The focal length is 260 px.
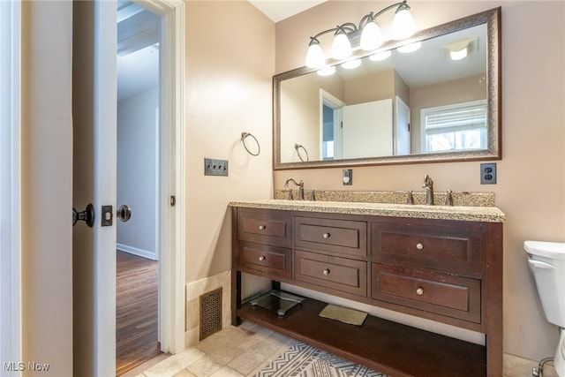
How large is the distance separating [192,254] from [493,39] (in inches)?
82.5

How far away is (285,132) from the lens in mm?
2248

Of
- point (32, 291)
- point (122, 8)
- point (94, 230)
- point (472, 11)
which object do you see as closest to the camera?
point (32, 291)

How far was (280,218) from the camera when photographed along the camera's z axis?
5.29 feet

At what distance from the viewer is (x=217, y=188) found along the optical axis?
1.81 meters

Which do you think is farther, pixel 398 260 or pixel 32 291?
pixel 398 260

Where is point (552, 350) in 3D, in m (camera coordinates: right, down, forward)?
(1.32, 0.80, 1.29)

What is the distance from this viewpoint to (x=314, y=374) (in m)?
1.36

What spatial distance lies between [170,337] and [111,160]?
1.34 meters

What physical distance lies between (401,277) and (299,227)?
581mm

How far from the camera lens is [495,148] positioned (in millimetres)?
1396

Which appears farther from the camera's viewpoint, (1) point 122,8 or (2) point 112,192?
(1) point 122,8

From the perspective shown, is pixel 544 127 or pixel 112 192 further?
pixel 544 127

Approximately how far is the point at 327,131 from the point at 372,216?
37.3 inches

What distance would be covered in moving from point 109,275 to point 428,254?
1.20 meters

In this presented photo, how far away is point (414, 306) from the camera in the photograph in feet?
3.98

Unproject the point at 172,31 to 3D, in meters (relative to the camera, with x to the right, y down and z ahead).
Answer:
(-0.64, -0.92, 1.54)

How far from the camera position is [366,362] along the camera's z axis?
130 centimetres

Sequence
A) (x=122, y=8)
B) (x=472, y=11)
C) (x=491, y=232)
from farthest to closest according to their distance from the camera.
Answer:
(x=122, y=8) > (x=472, y=11) > (x=491, y=232)

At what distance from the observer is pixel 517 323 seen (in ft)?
4.48

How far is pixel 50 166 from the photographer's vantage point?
21.5 inches

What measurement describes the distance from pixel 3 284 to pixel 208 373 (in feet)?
3.92

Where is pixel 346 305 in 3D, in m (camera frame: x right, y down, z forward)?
(0.46, 0.84, 1.88)
